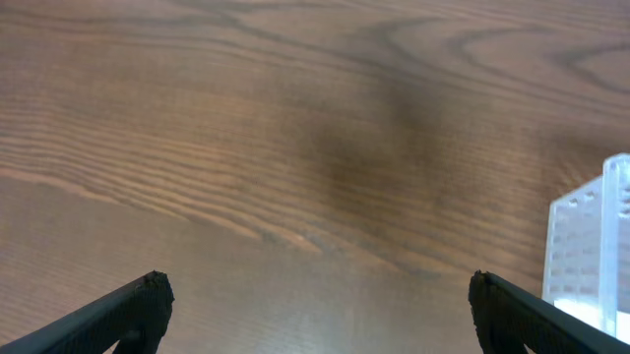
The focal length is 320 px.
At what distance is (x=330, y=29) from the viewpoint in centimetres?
37.1

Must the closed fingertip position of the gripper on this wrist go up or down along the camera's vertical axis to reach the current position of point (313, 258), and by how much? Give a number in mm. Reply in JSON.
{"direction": "down", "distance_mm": 40}

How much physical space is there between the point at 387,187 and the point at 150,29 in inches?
13.73

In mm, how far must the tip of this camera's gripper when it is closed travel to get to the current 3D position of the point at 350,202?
214

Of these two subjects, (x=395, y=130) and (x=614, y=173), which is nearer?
(x=614, y=173)

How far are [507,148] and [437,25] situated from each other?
0.16m

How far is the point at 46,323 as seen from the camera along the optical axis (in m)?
0.29

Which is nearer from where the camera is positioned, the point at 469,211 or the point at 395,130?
the point at 469,211

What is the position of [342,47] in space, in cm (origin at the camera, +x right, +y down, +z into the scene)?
(2.7, -14.7, 36.2)

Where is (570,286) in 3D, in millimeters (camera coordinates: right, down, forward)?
(183, 79, 230)

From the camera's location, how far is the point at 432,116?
32.6cm

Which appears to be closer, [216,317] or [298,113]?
[216,317]

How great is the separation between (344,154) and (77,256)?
28.2cm

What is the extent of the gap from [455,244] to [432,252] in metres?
0.02

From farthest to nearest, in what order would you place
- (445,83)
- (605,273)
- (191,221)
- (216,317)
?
(445,83) > (191,221) > (216,317) > (605,273)

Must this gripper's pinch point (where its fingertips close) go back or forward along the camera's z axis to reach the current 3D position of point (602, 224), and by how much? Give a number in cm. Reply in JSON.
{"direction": "forward", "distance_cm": 10.7}

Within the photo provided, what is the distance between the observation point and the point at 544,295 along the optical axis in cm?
26.3

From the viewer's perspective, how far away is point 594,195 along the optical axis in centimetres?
22.7

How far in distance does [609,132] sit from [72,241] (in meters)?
0.54

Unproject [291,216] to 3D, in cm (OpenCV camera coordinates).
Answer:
(-2.5, 3.7, 30.6)

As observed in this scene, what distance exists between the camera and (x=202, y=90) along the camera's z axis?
1.180 feet

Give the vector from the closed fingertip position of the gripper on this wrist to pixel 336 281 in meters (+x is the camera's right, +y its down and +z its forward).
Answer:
(0.017, 0.059, 0.190)

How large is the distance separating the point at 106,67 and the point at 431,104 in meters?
0.38

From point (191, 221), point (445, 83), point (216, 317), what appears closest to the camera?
point (216, 317)

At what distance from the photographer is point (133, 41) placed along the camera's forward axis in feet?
1.28

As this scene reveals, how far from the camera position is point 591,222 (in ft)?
0.73

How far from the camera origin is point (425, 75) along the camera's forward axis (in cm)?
34.2
